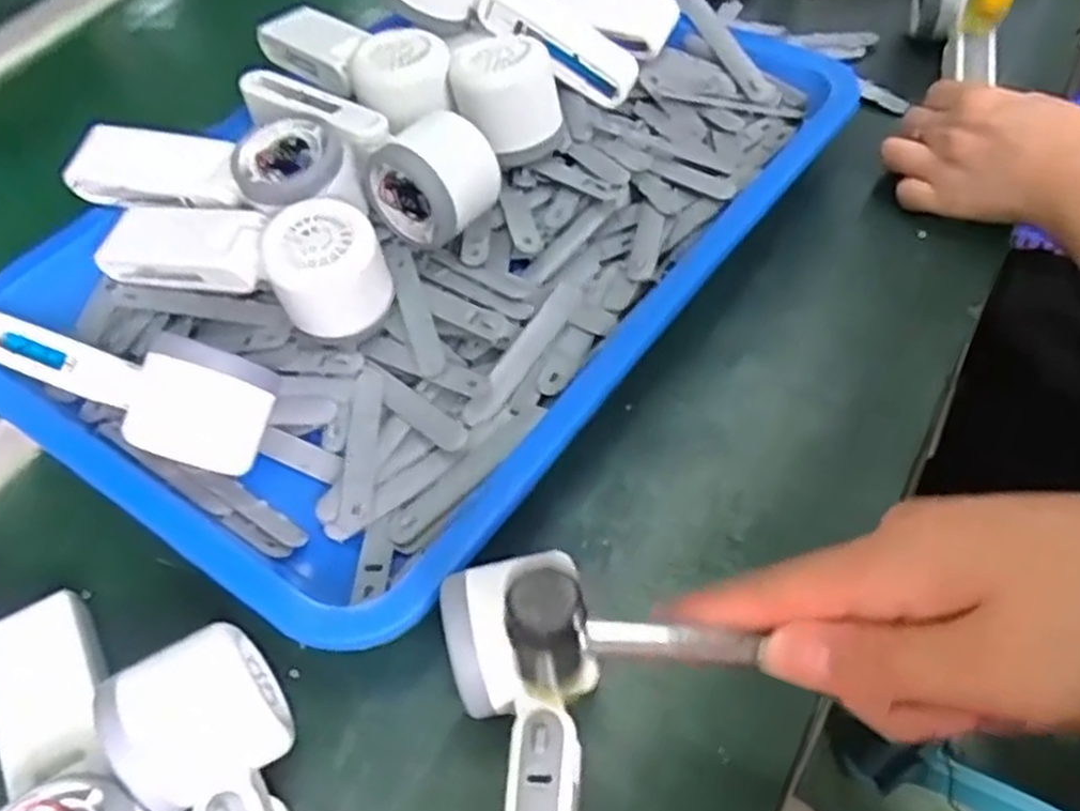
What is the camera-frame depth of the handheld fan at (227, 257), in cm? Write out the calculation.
Edges: (121, 215), (394, 292)
Physical size across the line of sight: about 15.2 cm
Apparent size = sqrt((394 - 121)^2 + (292 - 215)^2) = 284 px
Focal length: about 840 px
Distance = focal length * physical size / apparent size = 840 * 15.2 / 284 = 45.0 cm
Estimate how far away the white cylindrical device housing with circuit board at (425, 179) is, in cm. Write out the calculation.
Edges: (382, 222), (486, 139)
Physical size across the line of sight: about 7.4 cm
Apparent size = sqrt((486 - 382)^2 + (222 - 139)^2) = 133 px
Distance = focal length * physical size / apparent size = 840 * 7.4 / 133 = 46.7 cm
